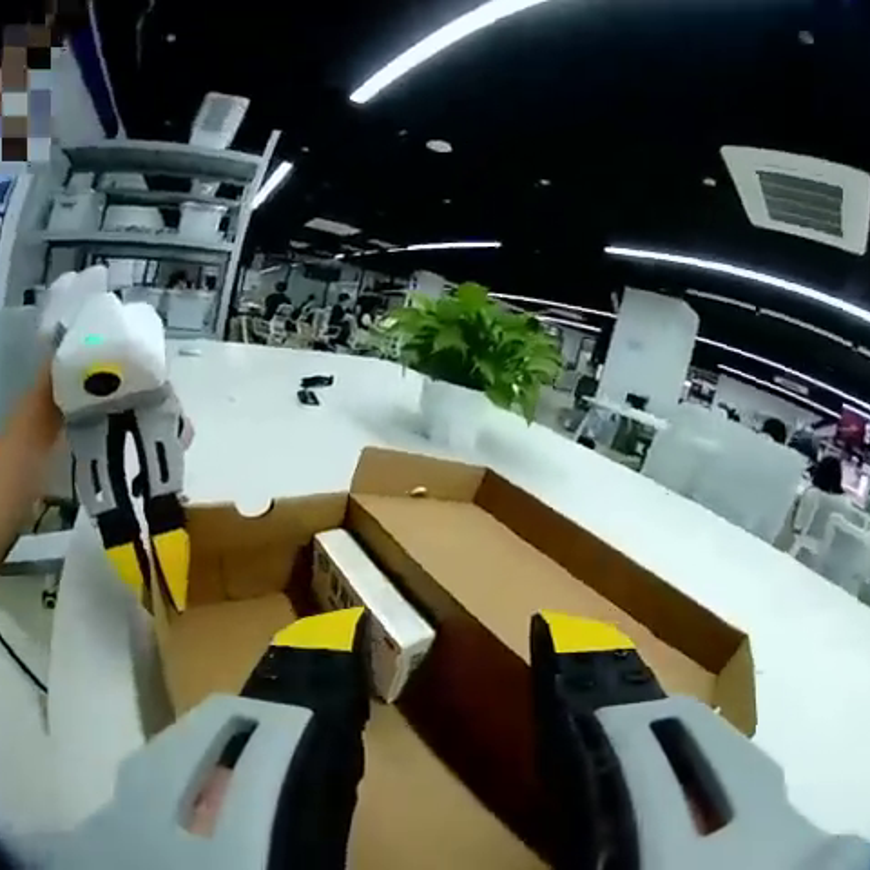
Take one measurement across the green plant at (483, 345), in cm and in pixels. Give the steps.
True size ≈ 33.9 cm
Edge pixels: (405, 306), (551, 379)
Size in the image = sqrt((551 - 405)^2 + (379 - 306)^2) = 163 px
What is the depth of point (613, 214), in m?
2.891
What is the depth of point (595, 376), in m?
5.220
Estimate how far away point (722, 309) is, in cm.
409.3
